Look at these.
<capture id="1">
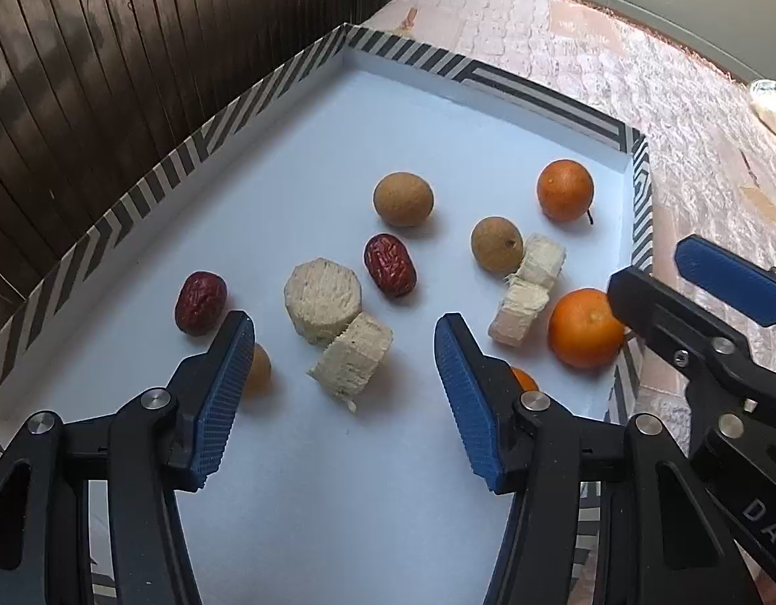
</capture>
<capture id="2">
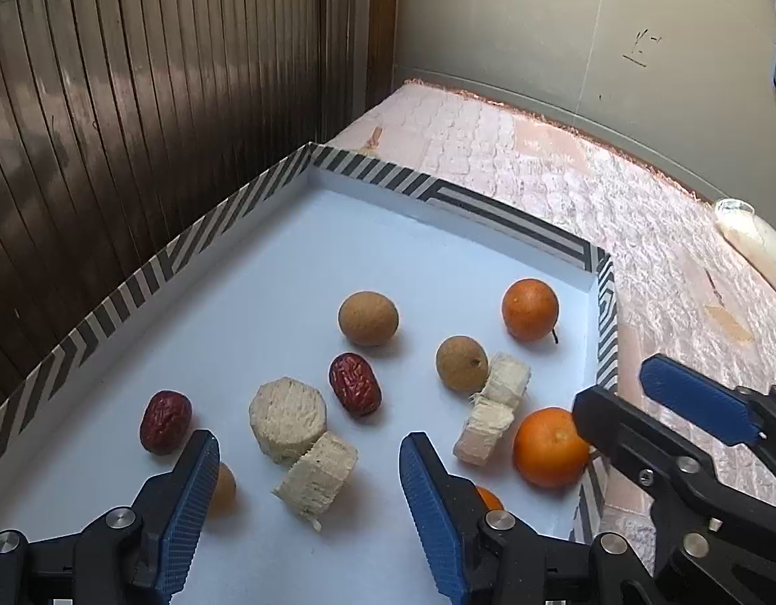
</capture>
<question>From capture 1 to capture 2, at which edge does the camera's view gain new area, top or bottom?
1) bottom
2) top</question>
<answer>2</answer>
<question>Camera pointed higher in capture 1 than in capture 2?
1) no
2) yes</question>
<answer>1</answer>
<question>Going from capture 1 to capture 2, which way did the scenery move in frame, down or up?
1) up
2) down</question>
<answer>2</answer>
